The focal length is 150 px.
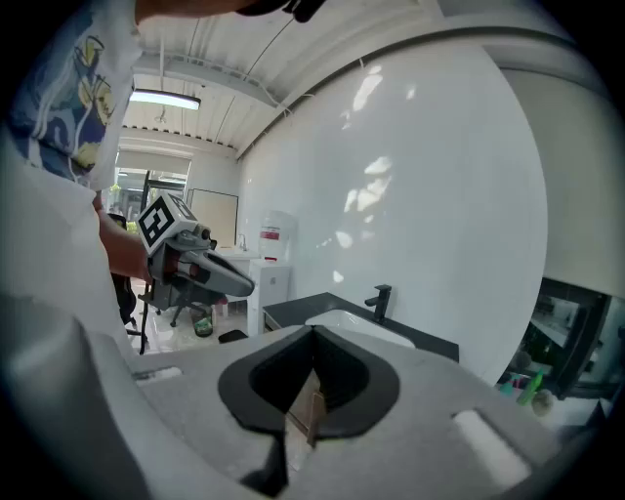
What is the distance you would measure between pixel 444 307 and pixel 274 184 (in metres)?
1.88

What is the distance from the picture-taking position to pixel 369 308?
2.522 ft

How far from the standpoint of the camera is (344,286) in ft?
2.96

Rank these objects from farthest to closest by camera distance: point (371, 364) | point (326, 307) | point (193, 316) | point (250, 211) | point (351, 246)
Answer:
point (250, 211), point (193, 316), point (351, 246), point (326, 307), point (371, 364)

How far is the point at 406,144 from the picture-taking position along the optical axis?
2.014ft

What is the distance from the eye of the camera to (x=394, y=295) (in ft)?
2.21

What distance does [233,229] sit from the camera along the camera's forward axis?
9.852 feet

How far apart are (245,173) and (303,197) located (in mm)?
2313

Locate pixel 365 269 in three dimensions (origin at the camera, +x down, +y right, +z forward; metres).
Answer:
(0.104, 0.291, 0.801)

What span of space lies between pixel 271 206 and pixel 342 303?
1.35m

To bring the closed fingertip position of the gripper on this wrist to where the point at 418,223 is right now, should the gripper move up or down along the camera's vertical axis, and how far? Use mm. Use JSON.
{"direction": "up", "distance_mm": 182}

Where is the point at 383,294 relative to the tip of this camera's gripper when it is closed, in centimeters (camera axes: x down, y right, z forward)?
(15.4, 33.4, 53.8)

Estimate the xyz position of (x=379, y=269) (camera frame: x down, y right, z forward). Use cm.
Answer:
(9.8, 34.7, 74.3)

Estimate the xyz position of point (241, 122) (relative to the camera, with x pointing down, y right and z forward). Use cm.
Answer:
(-234.8, -132.3, 204.0)

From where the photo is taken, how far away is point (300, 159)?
1299mm

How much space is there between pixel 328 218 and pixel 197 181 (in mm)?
3487

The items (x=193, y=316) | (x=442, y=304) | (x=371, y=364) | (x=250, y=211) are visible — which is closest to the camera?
(x=371, y=364)

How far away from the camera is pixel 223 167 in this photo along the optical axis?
294.3 cm

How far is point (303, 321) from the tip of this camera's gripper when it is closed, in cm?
56.8

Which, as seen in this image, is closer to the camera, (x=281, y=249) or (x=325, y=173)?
(x=325, y=173)

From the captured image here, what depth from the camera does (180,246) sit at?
0.14 m

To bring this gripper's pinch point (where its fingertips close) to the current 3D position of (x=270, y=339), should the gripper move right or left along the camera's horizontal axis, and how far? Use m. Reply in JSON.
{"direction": "left", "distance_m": 0.019}

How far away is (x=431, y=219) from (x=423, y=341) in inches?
21.12

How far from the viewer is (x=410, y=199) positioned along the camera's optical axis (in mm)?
626

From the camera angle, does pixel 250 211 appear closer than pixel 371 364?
No

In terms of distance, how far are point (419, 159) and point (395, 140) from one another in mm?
201
